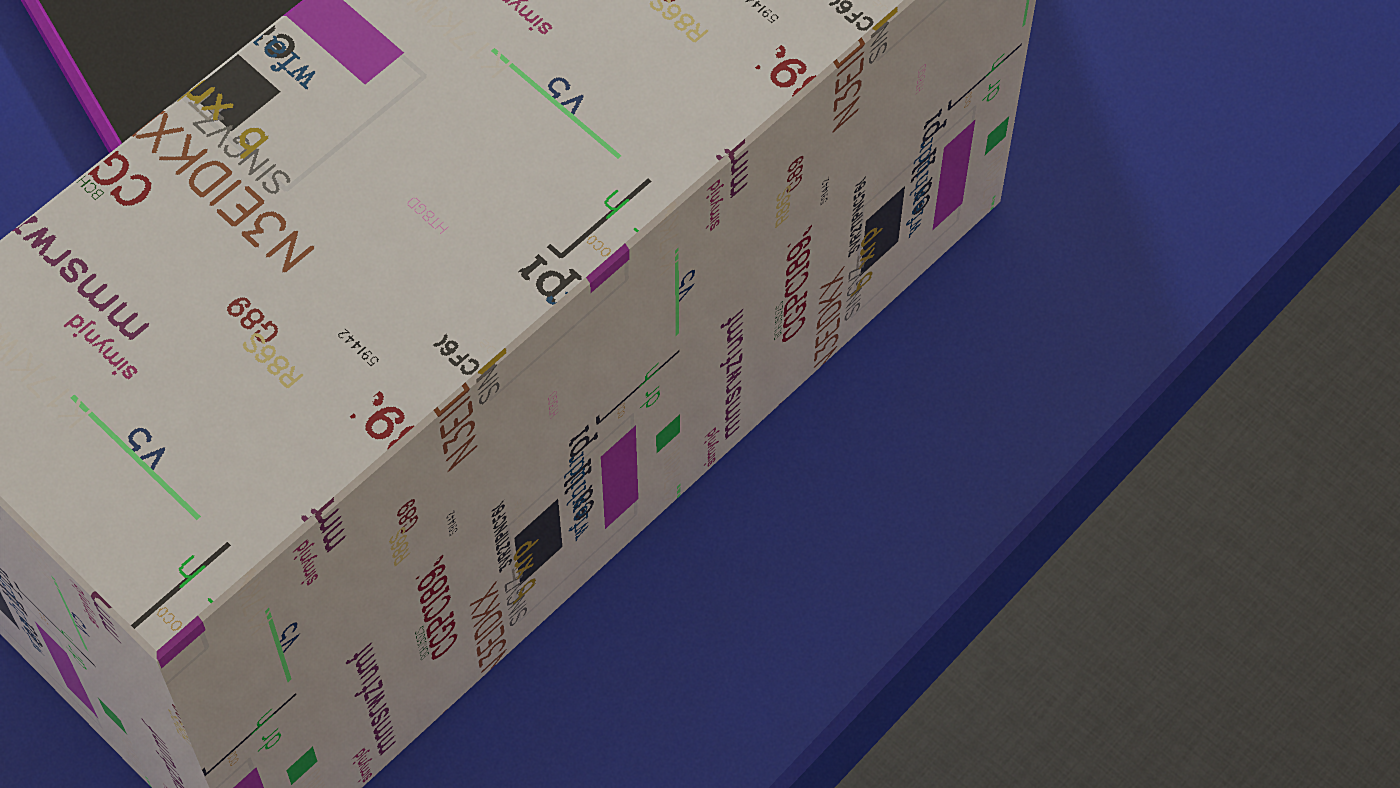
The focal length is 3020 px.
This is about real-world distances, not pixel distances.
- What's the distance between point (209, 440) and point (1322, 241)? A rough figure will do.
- It's about 0.23 meters.
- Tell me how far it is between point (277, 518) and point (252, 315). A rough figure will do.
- roughly 0.03 meters
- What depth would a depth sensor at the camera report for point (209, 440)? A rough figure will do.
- Looks like 0.40 meters.
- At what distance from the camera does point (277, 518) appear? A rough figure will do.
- Roughly 0.39 meters from the viewpoint.
